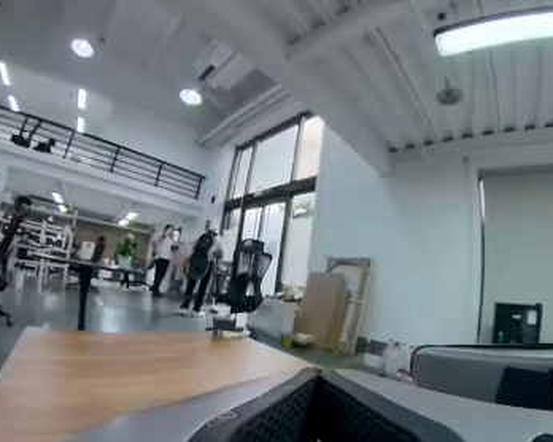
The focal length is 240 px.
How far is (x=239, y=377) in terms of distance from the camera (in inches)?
26.63

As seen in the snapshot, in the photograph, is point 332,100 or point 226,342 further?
point 332,100

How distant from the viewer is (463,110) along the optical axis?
1931 millimetres

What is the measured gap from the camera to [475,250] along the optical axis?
2002mm

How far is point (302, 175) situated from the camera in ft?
15.25

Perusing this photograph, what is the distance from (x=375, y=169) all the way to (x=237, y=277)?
2215 millimetres

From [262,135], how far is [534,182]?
222.25 inches

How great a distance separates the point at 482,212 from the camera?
2.14m

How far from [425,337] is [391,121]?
95.45 inches

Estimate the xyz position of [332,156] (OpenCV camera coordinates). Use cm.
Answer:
(89.4, -106.1, 381.1)

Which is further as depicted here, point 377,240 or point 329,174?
point 329,174

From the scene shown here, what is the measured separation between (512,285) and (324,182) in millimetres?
2918

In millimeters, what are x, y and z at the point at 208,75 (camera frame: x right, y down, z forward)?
(-1485, -3095, 4826)

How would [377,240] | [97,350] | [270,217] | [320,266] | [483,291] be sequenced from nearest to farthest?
[97,350], [483,291], [377,240], [320,266], [270,217]

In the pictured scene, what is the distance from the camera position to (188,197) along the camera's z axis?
6.65 metres

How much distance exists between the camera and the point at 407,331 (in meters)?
2.23

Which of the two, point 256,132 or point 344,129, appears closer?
point 344,129

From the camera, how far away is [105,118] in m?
5.37

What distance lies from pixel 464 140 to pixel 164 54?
18.553ft

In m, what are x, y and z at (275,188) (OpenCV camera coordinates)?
(-0.021, -0.672, 4.981)

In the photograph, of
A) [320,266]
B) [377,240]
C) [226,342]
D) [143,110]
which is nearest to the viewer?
[226,342]

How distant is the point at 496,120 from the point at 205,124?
6.77 metres

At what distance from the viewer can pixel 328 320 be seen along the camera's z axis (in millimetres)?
2733
